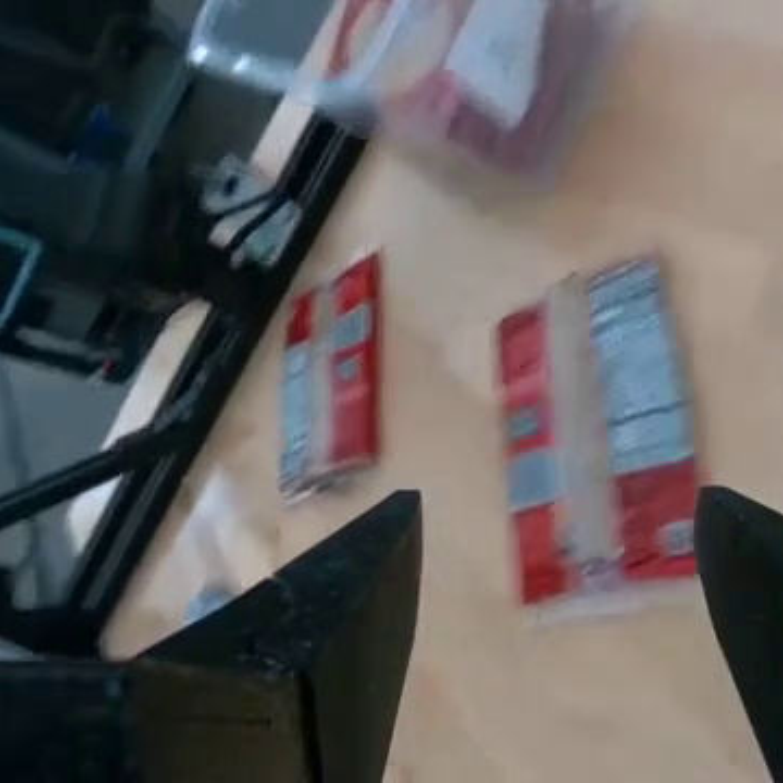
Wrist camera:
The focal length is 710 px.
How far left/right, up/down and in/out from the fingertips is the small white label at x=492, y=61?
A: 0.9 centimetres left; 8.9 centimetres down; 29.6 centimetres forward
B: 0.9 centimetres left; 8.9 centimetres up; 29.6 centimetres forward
B
